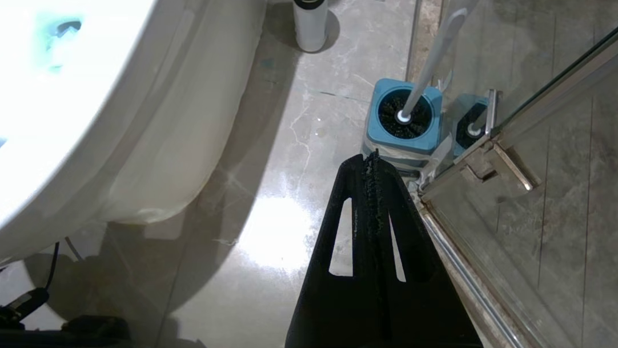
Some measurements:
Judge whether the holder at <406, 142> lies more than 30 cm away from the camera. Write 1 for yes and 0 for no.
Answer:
1
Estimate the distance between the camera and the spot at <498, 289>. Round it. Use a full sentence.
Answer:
The spot at <498, 289> appears at a camera distance of 54 cm.
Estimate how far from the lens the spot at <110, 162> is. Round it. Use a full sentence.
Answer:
From the lens, the spot at <110, 162> is about 33 cm away.
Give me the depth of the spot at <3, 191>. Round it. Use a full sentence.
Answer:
In camera coordinates, the spot at <3, 191> has a depth of 25 cm.
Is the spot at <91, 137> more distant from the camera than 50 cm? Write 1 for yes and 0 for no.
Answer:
0
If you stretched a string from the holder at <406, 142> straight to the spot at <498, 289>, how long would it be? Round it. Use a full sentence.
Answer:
The holder at <406, 142> and the spot at <498, 289> are 27 cm apart.
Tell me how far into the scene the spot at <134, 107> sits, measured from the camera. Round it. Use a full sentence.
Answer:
From the viewpoint of this photo, the spot at <134, 107> is 32 cm away.
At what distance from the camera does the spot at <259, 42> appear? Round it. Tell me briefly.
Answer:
The spot at <259, 42> sits 76 cm from the camera.
